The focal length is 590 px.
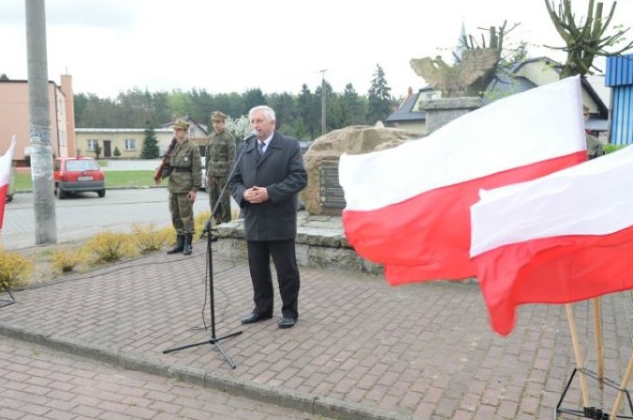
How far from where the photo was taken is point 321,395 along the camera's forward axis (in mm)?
4027

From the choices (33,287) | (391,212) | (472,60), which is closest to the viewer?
(391,212)

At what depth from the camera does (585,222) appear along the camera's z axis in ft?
8.70

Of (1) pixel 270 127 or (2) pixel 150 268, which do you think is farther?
(2) pixel 150 268

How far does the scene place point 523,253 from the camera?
2629 millimetres

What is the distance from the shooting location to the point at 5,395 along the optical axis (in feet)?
13.9

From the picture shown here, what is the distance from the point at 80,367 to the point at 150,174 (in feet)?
119

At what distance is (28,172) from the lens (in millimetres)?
39209

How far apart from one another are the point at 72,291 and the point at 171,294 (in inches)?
49.0

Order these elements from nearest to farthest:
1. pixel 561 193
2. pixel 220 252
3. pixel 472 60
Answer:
pixel 561 193, pixel 220 252, pixel 472 60

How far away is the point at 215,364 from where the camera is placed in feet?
15.0

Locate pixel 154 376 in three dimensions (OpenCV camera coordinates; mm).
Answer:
(-1267, 1307, 4559)

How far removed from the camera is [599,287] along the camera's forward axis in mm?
2721

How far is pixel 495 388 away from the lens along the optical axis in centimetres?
412

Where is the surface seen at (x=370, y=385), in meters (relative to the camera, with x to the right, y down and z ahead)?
(0.38, 1.25, 4.18)

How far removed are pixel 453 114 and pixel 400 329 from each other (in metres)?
5.33

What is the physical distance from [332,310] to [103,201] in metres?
17.6

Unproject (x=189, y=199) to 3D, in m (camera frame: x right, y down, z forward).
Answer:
(-1.93, -0.16, 8.90)

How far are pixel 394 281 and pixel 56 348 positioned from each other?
11.4 feet

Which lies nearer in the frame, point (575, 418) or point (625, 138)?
point (575, 418)

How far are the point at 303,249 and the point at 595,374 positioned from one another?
15.7 ft

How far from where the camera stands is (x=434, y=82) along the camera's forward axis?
10505mm

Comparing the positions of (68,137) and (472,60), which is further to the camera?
(68,137)
